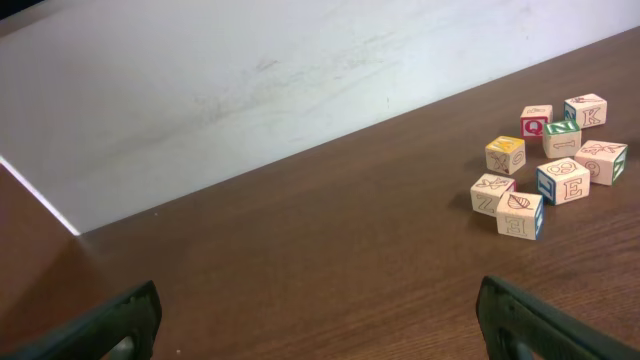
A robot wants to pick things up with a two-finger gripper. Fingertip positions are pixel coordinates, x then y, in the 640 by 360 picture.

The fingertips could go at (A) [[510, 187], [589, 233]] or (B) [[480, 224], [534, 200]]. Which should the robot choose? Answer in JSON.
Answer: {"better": "B", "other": "slips"}

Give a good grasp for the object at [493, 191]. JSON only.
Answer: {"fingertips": [[476, 231], [558, 205]]}

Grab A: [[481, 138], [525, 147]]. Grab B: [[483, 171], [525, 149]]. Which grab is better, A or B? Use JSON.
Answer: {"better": "B", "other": "misses"}

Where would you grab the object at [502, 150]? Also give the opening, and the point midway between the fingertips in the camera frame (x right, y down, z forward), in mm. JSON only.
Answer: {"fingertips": [[478, 159], [536, 162]], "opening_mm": 62, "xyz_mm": [216, -24, 380]}

